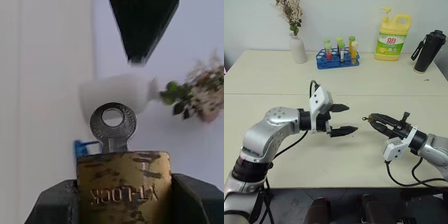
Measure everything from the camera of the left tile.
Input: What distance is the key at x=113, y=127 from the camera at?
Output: 10.9 centimetres
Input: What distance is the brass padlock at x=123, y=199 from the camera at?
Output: 9.3 centimetres
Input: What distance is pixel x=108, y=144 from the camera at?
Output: 10.7 centimetres
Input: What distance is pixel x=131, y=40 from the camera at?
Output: 13.7 centimetres
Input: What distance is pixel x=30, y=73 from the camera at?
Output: 43.3 centimetres
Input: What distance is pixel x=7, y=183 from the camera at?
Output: 33.2 centimetres
